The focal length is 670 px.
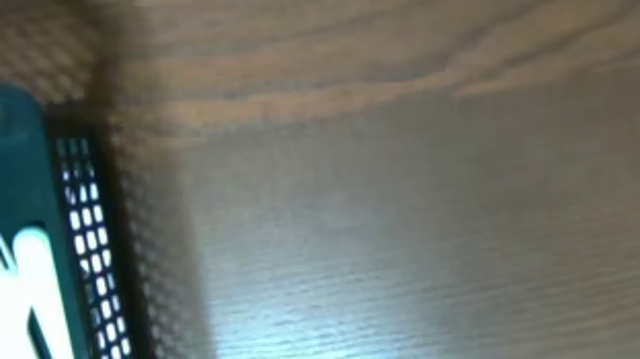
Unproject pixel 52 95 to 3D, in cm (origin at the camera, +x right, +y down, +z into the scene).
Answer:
(-15.1, -4.8, 39.1)

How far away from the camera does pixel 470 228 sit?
14.33 inches

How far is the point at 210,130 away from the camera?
38.0 centimetres

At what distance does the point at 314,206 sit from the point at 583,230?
149 mm

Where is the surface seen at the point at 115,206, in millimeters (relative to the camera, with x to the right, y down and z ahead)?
(-115, 15, 390)

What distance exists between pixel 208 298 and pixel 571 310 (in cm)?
20.4

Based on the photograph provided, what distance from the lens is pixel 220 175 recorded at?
1.249ft

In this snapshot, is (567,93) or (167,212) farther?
(167,212)

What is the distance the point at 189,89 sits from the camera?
38.0 cm

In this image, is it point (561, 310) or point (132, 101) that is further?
point (132, 101)

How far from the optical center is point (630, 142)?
349 mm

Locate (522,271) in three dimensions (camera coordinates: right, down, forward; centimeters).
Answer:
(11.2, 5.1, 36.2)

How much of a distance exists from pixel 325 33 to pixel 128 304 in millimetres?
189

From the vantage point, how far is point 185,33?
37.8 centimetres

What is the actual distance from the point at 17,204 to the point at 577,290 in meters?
0.318

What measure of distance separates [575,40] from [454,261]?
0.452 feet

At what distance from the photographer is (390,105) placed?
365 mm

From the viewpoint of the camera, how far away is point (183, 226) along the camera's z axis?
1.265 ft

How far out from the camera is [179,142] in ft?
1.255

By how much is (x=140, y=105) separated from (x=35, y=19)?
3.05 inches

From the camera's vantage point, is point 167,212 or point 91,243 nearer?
point 91,243
